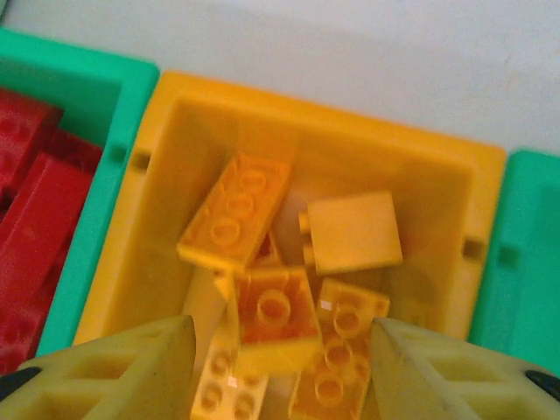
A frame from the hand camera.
1. How far away from the viewer does the surface at (86, 348) sit?
Somewhere near 0.072 metres.
2. Which one is closer up, the surface at (83, 47) or the surface at (289, 199)?
The surface at (83, 47) is nearer.
3. Tell me by how much the surface at (349, 49) is farther from the camera than the surface at (14, 79).
Close to 0.053 metres.
4. Give me the range from the camera to the surface at (101, 56).
Around 0.121 metres.
5. Distance from camera to the surface at (283, 131): does it exceed 0.3 metres?
no
6. How much is the distance from the surface at (86, 348) to the surface at (283, 131)?
It comes to 0.088 metres.
